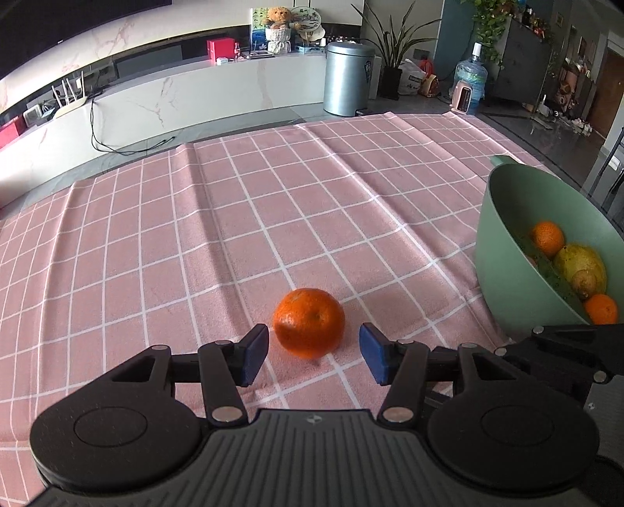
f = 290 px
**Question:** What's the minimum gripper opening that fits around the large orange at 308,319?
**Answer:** Close to 42 mm.

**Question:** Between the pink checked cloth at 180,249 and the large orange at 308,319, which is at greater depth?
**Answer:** The more distant is the pink checked cloth.

